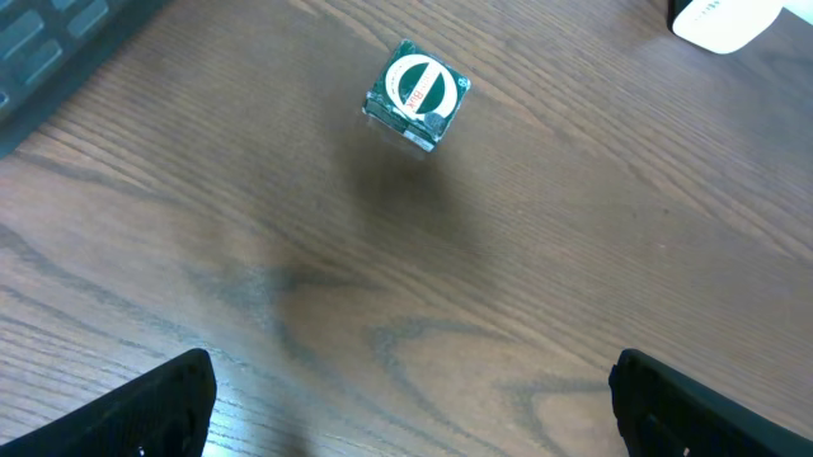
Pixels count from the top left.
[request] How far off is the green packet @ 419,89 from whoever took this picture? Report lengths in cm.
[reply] 30.7 cm, roughly.
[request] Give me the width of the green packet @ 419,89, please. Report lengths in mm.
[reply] Looks like 62 mm.
